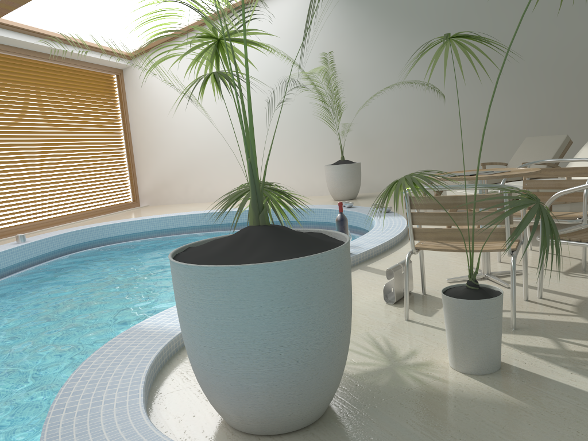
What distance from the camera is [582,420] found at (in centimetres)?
171

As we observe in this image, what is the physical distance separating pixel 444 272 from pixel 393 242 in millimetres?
1073

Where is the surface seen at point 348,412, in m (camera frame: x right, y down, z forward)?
(0.20, 0.71, 1.89)

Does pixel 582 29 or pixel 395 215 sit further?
pixel 582 29

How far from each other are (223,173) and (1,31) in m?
4.64

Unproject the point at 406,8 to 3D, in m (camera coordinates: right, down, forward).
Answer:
(2.06, -3.88, 9.32)

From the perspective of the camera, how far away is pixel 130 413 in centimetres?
186

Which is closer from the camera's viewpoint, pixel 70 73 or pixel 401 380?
pixel 401 380

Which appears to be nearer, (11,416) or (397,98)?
(11,416)

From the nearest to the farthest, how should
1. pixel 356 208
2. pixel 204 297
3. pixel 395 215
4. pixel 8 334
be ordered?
pixel 204 297 → pixel 8 334 → pixel 395 215 → pixel 356 208

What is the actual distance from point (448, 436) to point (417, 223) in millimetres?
1315

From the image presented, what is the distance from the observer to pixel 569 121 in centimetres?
889

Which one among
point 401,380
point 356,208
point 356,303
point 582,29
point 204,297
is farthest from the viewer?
point 582,29

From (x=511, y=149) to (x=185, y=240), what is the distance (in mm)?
5995

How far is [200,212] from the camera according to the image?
8.37 m

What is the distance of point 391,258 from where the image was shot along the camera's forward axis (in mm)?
4308

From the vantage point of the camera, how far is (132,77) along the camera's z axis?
11.0 metres

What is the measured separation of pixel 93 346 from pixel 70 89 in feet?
25.4

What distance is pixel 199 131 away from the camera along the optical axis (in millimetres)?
10809

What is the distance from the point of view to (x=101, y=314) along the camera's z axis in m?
4.28

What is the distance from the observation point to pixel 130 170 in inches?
444

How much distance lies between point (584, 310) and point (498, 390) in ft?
3.59

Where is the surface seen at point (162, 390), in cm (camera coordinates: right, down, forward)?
(-57, 73, 220)
